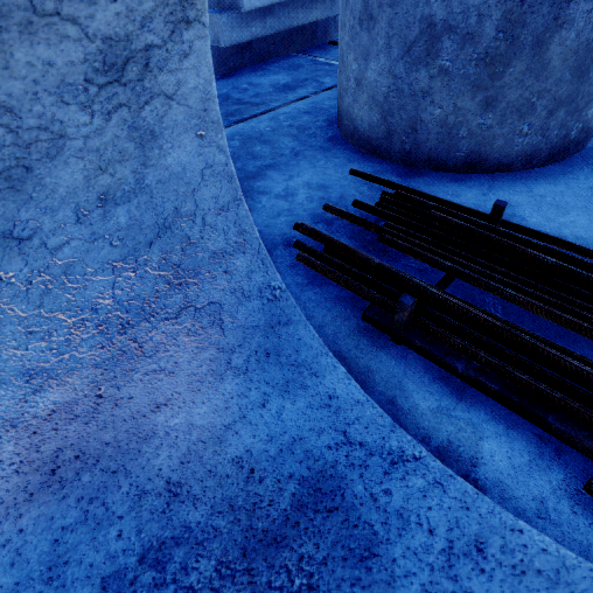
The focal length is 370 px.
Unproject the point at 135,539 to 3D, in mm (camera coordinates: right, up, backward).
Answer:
(-390, -583, -914)

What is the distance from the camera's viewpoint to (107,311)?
3.26ft

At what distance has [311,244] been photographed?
6.16 feet

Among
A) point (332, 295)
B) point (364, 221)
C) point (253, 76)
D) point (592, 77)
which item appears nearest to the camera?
point (332, 295)

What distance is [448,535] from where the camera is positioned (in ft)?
2.95

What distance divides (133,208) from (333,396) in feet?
2.59

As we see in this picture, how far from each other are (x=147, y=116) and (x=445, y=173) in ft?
6.24

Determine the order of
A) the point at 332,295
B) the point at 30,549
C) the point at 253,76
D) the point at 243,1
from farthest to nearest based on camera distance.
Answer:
the point at 253,76, the point at 243,1, the point at 332,295, the point at 30,549

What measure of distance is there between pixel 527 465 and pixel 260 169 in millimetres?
2060

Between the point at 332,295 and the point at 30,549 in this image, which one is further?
the point at 332,295

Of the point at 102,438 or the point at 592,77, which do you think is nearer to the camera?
the point at 102,438

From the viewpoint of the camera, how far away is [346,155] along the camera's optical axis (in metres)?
2.50

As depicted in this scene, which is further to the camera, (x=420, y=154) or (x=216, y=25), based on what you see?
(x=216, y=25)

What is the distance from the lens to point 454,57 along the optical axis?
72.9 inches

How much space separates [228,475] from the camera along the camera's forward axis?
1012mm

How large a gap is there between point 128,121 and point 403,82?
1.73 metres

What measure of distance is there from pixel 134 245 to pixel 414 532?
99 cm

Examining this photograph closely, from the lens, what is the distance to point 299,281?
5.57ft

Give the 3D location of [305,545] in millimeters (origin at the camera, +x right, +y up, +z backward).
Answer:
(16, -583, -924)

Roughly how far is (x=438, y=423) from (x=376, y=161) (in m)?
1.74

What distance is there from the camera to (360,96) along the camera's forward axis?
2.32 metres

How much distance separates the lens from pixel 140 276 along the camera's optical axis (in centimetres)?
102

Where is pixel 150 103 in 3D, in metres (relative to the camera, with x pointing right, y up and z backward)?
(-0.36, 0.47, -0.86)
